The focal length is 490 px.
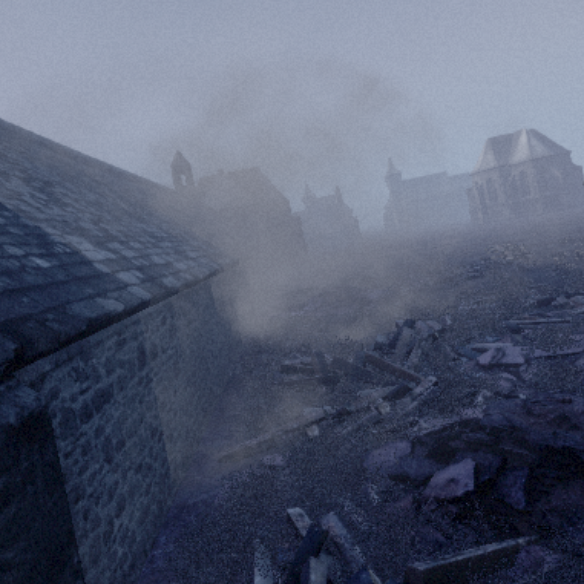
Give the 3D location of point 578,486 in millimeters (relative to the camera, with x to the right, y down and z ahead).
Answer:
(2651, 1790, 4919)

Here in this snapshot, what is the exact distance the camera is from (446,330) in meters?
12.7

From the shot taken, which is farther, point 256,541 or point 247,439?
point 247,439

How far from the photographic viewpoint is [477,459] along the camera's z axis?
537cm

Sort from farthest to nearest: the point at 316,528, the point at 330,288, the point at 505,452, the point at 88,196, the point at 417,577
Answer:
the point at 330,288 > the point at 88,196 > the point at 505,452 > the point at 316,528 > the point at 417,577

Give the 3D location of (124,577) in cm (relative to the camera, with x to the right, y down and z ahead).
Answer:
(-173, 289, 513)

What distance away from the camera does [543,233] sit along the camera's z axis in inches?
1518

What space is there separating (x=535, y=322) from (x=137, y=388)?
979 cm

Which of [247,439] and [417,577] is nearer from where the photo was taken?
[417,577]

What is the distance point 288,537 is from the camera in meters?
5.17

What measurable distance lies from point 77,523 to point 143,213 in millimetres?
11461

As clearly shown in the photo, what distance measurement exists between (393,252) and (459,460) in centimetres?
4613

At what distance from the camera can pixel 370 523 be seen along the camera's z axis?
5.17 metres

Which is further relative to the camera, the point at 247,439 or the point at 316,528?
the point at 247,439

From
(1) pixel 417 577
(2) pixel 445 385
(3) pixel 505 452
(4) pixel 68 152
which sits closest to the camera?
(1) pixel 417 577

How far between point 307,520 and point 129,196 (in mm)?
14399

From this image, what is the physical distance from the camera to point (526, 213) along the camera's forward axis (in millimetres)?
69475

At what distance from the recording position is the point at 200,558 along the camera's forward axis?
508cm

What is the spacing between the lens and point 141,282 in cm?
732

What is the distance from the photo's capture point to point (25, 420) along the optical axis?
10.6ft

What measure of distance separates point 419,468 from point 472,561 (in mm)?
1565

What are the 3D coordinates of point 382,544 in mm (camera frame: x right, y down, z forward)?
(819, 2327, 4811)

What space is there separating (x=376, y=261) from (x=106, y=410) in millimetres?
38832
